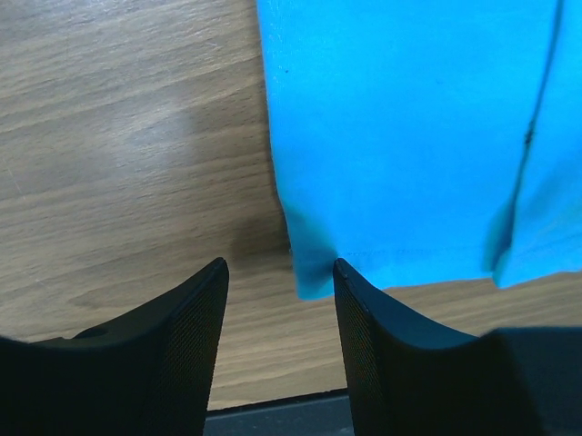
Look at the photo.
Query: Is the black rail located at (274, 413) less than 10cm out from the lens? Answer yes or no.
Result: no
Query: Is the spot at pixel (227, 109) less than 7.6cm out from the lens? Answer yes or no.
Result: no
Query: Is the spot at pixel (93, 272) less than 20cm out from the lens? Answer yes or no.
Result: yes
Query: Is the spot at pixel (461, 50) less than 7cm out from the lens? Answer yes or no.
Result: no
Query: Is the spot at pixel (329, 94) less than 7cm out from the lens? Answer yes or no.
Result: no
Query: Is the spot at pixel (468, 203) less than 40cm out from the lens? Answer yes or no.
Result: yes
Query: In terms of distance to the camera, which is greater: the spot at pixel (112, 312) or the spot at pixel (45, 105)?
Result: the spot at pixel (112, 312)
